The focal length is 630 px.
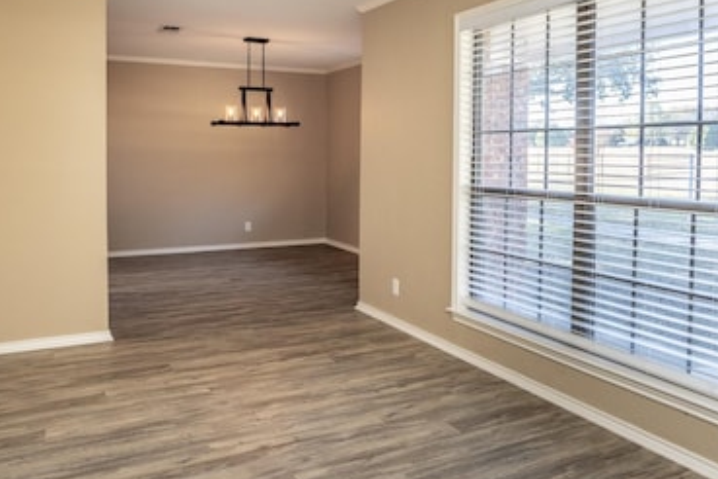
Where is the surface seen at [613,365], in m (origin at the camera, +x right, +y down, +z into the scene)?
(1.24, 0.60, 3.06)

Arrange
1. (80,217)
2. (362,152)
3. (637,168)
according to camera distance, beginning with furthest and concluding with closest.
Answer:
1. (362,152)
2. (80,217)
3. (637,168)

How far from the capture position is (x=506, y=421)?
324cm

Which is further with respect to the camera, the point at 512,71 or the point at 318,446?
the point at 512,71

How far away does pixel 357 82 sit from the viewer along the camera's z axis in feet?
27.9

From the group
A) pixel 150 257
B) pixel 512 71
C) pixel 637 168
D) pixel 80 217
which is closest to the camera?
pixel 637 168

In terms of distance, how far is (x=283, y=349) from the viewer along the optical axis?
446 cm

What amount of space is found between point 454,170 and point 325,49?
385 centimetres

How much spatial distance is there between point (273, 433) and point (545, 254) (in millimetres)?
1707

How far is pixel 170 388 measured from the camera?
3.77m

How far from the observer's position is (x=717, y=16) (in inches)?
95.0

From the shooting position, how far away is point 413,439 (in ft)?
10.1

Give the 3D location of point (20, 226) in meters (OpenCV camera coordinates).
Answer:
(-2.25, -0.10, 4.35)

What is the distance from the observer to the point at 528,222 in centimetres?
359

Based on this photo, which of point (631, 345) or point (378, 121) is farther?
point (378, 121)

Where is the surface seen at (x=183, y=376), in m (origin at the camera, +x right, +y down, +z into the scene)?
(-1.04, 0.81, 3.96)

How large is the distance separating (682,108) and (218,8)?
4001 millimetres

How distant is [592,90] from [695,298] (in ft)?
3.68

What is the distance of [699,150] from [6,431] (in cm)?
345

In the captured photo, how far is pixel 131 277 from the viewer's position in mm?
6984

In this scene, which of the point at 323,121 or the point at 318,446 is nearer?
the point at 318,446

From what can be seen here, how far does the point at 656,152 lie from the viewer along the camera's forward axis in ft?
8.95

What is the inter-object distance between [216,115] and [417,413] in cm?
632
